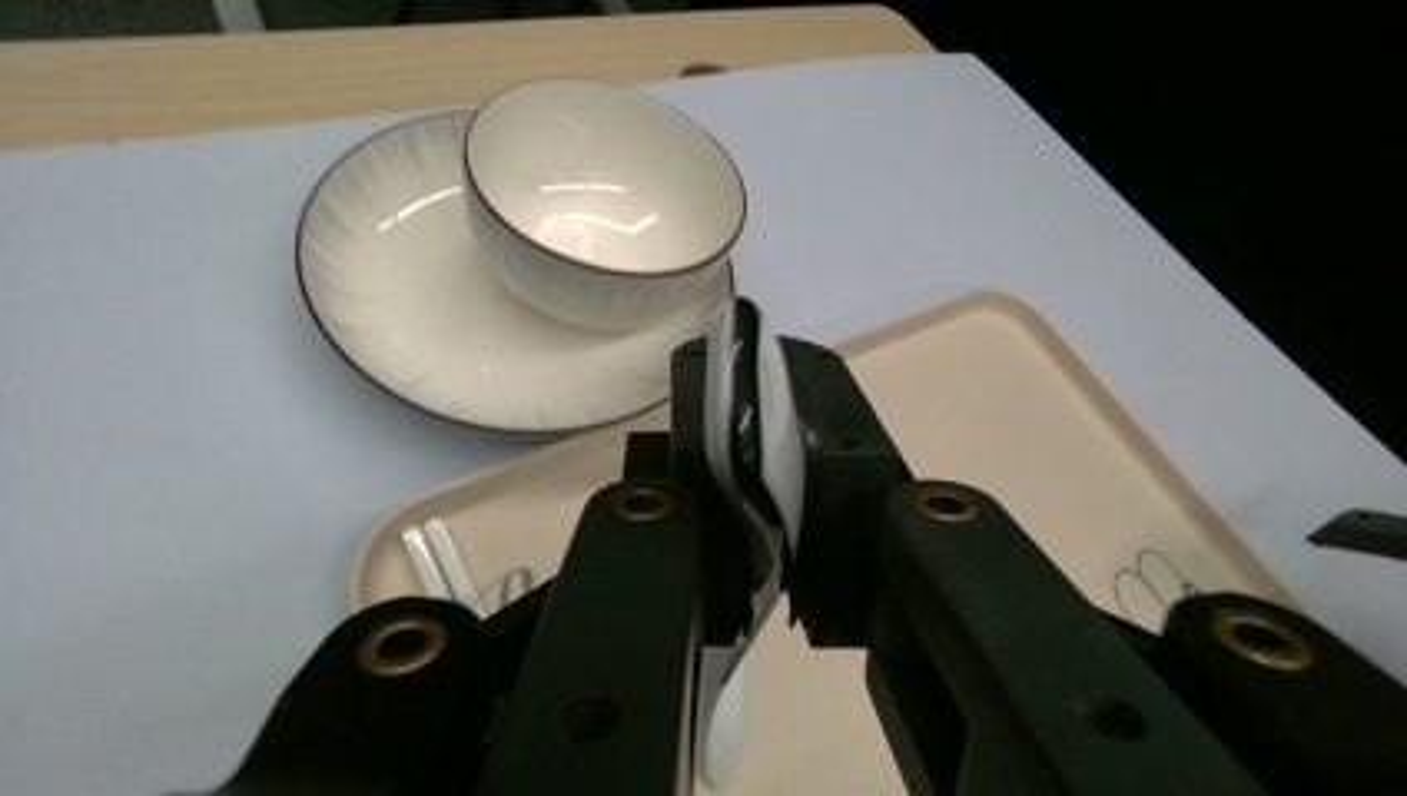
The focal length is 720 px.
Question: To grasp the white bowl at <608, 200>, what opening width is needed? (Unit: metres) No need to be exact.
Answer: Around 0.11 metres, I'd say.

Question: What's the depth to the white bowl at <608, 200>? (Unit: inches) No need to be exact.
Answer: Somewhere near 13 inches.

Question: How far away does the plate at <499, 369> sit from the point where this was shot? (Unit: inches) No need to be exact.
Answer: Somewhere near 12 inches.

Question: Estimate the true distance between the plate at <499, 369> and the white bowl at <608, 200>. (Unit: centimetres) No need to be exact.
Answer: approx 10 centimetres

